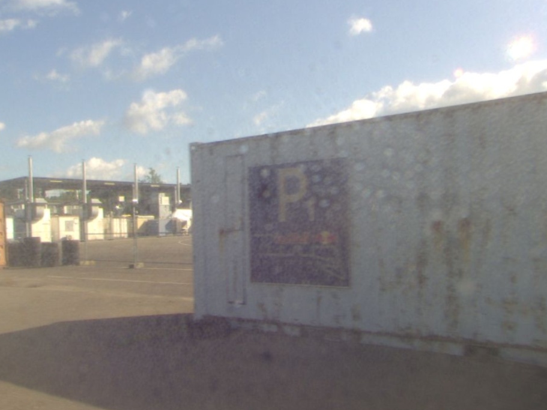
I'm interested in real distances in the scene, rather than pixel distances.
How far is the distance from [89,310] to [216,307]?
10.3ft

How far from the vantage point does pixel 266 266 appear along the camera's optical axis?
776cm

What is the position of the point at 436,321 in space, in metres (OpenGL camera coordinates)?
(1.75, -1.22, -6.51)

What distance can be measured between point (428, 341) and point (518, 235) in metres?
1.44

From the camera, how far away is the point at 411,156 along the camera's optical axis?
6742 millimetres

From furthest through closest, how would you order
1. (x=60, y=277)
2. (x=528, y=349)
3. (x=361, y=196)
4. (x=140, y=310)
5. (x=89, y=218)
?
(x=89, y=218), (x=60, y=277), (x=140, y=310), (x=361, y=196), (x=528, y=349)

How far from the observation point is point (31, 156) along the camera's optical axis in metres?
61.8

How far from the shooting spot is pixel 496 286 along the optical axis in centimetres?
621

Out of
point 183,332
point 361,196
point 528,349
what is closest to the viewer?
point 528,349

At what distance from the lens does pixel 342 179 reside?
713 centimetres

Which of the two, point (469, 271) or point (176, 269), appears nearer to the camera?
point (469, 271)

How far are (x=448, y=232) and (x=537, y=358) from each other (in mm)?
1460

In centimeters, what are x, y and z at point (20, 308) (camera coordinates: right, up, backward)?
(-471, -185, -1048)

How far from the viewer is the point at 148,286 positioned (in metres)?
14.0

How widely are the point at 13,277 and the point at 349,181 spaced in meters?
13.7

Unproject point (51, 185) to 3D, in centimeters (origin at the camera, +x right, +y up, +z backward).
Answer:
(-2851, 244, -7351)

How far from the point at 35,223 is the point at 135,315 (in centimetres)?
5825

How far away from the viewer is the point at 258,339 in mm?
7482

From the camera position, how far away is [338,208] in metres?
7.15

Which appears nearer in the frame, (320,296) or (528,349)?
(528,349)

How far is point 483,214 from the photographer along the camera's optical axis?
6.28 metres

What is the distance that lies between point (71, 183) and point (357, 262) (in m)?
67.9

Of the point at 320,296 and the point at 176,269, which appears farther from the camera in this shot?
the point at 176,269
